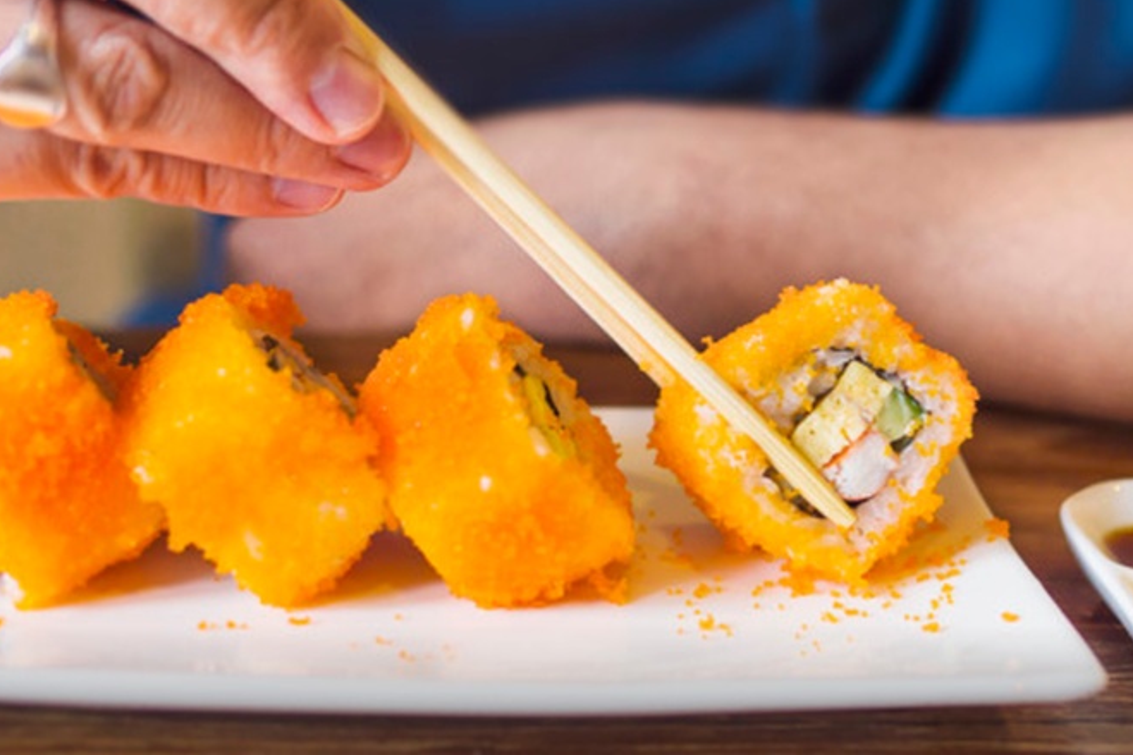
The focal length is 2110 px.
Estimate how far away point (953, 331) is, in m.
0.388
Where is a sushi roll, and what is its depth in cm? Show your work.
Location: (829, 422)
Edges: (688, 491), (956, 363)
Apparent span = √((956 - 688)² + (491 - 363)²) = 297 px
True span ≈ 4.5 cm
Depth = focal length × true span / apparent span = 2110 × 4.5 / 297 = 32.0 cm
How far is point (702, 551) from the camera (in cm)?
31.9
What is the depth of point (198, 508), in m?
0.294
